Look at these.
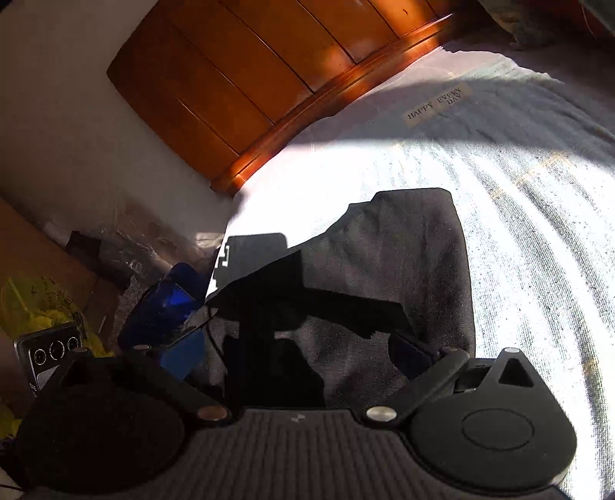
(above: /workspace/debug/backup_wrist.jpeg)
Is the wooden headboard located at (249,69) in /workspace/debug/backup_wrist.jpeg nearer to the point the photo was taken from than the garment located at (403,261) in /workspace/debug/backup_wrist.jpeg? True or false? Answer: false
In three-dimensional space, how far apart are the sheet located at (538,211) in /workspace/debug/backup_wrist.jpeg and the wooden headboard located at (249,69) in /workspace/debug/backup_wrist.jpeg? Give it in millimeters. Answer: A string stretched from the sheet located at (538,211) in /workspace/debug/backup_wrist.jpeg to the wooden headboard located at (249,69) in /workspace/debug/backup_wrist.jpeg would measure 640 millimetres.
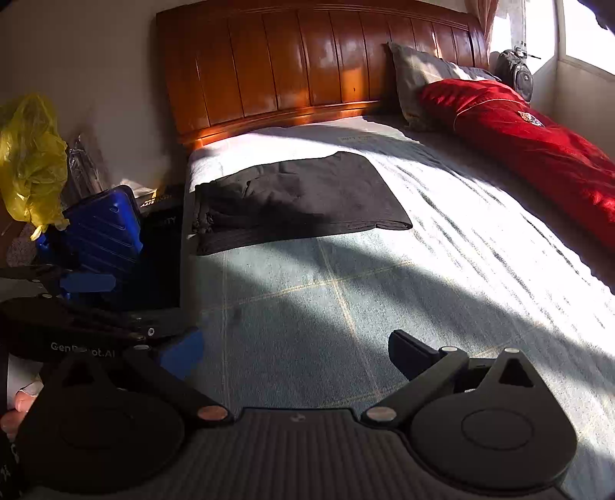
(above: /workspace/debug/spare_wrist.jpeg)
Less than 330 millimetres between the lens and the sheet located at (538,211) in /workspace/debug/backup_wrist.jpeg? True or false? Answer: true
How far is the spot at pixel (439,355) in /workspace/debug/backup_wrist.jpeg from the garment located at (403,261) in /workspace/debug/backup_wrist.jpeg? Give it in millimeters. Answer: The Euclidean distance from the spot at pixel (439,355) in /workspace/debug/backup_wrist.jpeg to the garment located at (403,261) in /workspace/debug/backup_wrist.jpeg measures 110 millimetres.
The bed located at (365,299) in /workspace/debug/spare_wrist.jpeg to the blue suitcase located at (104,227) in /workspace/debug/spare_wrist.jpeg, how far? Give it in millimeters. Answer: Going straight from the bed located at (365,299) in /workspace/debug/spare_wrist.jpeg to the blue suitcase located at (104,227) in /workspace/debug/spare_wrist.jpeg covers 739 millimetres.
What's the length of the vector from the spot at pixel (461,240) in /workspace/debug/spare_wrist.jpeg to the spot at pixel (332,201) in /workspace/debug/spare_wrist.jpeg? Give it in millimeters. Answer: The distance of the spot at pixel (461,240) in /workspace/debug/spare_wrist.jpeg from the spot at pixel (332,201) in /workspace/debug/spare_wrist.jpeg is about 206 millimetres.
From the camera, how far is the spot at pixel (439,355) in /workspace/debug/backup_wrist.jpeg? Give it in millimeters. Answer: The distance between the lens and the spot at pixel (439,355) in /workspace/debug/backup_wrist.jpeg is 92 millimetres.
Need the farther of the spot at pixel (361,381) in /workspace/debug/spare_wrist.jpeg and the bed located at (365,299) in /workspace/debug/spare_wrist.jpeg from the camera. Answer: Comparing the bed located at (365,299) in /workspace/debug/spare_wrist.jpeg and the spot at pixel (361,381) in /workspace/debug/spare_wrist.jpeg, the more distant object is the bed located at (365,299) in /workspace/debug/spare_wrist.jpeg.
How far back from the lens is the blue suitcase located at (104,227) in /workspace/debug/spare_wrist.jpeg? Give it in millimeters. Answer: Seen from the camera, the blue suitcase located at (104,227) in /workspace/debug/spare_wrist.jpeg lies at a depth of 673 millimetres.
